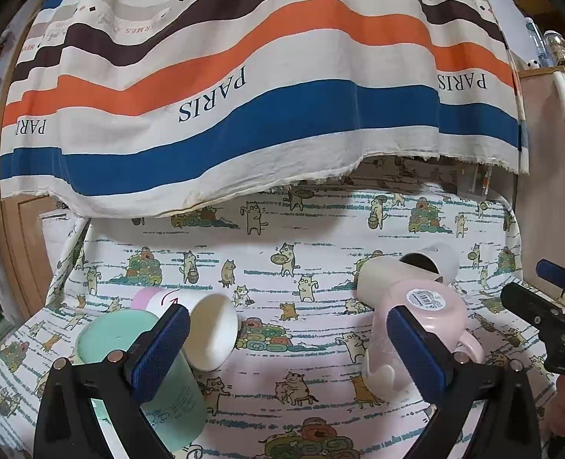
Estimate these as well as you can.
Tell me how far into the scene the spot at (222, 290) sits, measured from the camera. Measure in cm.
The camera is 34.6 centimeters from the spot at (222, 290).

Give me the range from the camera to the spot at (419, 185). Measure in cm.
44.1 centimeters or so.

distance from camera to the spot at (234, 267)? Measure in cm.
Maybe 36.0 centimeters.

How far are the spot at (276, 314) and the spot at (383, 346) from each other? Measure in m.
It comes to 0.172 meters.

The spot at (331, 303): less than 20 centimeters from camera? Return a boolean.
False

